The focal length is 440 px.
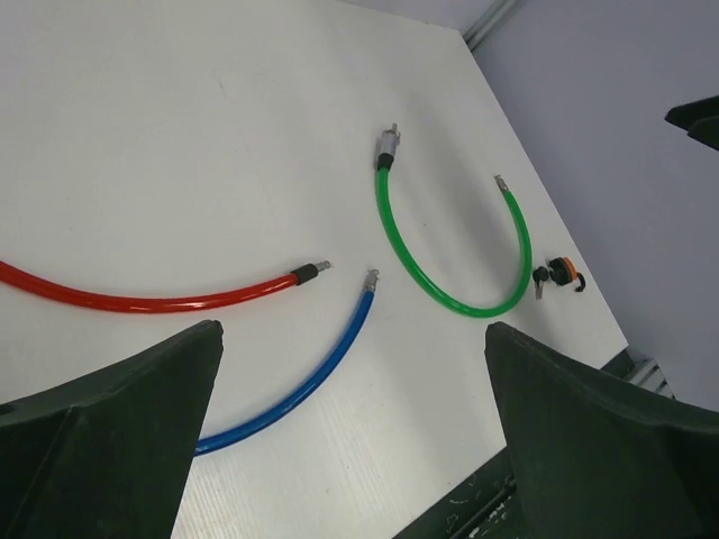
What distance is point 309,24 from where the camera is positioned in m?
0.631

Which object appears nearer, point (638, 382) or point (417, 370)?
point (417, 370)

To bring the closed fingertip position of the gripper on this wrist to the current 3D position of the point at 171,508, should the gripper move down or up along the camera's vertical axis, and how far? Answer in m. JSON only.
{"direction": "down", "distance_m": 0.041}

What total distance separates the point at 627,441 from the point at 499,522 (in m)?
0.476

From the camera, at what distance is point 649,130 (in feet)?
2.409

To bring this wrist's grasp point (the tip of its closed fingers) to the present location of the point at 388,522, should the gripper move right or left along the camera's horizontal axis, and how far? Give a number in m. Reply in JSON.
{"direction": "right", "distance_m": 0.028}

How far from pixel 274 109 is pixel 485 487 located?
51.0cm

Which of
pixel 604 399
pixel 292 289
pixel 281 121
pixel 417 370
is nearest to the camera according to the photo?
pixel 604 399

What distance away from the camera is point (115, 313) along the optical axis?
0.346 meters

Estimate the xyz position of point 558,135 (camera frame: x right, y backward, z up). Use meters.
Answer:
(0.384, -0.847, 0.275)

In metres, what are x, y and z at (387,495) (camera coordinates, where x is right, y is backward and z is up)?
(0.023, -0.412, -0.209)

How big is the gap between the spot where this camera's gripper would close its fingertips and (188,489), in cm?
26.1

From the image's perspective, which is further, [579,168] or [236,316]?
[579,168]

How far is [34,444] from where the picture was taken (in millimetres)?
64

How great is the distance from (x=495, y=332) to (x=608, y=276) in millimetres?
811

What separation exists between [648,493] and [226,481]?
341mm

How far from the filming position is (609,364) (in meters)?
0.734

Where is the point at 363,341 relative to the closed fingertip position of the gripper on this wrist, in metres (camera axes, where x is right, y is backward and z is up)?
(0.005, -0.316, -0.052)

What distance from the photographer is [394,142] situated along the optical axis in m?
0.602

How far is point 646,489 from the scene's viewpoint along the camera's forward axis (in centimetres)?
6.6

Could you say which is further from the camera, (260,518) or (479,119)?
(479,119)

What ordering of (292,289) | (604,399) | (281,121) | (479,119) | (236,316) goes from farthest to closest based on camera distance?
(479,119) → (281,121) → (292,289) → (236,316) → (604,399)

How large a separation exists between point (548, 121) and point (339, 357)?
2.271 feet

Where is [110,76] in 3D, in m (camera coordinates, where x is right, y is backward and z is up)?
(-0.248, -0.425, 0.196)

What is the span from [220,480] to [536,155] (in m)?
0.825

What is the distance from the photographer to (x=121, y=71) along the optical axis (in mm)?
435

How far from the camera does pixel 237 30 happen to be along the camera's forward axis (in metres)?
0.547
